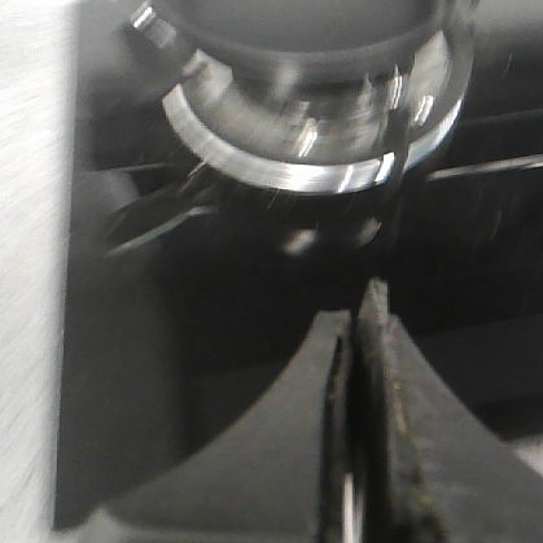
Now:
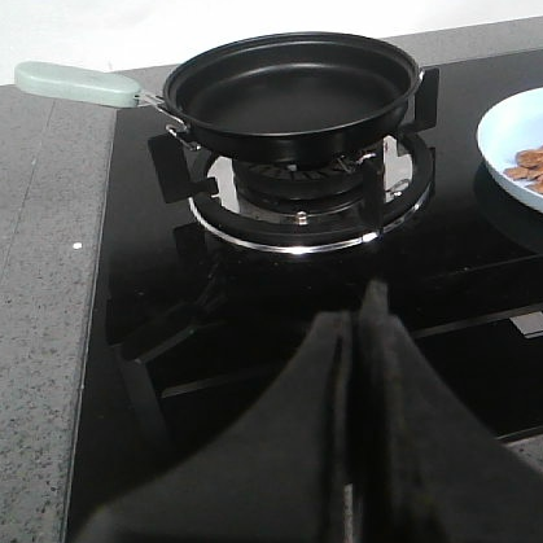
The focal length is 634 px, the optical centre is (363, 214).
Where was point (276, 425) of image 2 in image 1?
on the gripper
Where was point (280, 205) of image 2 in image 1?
[282, 107]
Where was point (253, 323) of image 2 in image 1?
[250, 260]
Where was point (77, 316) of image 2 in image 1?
[51, 234]
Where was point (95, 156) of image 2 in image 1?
[61, 5]
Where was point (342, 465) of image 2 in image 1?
on the gripper
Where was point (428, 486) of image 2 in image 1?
on the gripper
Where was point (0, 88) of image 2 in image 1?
out of view
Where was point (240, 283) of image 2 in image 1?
[235, 205]
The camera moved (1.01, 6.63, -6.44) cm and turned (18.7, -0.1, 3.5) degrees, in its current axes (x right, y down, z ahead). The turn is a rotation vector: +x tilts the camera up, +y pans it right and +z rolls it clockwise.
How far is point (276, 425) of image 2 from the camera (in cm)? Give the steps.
In image 1: it moves with the camera, so can't triangulate
Depth by eye ≈ 7.9 cm
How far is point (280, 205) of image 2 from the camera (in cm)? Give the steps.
In image 1: (282, 107)
Lens distortion: small
Corrected for the turn = (282, 107) rotated by (-18.7, 0.1, -3.5) degrees = (283, 321)
Parallax in y = 321 − 205 = 116 px
Pixels from centre = 321 − 214 = 107 px
Depth = (focal length × move down − pixels from centre × move ahead) / parallax = (634 × 6.63 − 107 × (-6.44)) / 116 = (4203.42 − (-689.08)) / 116 = 4892.5 / 116 = 42.2 cm
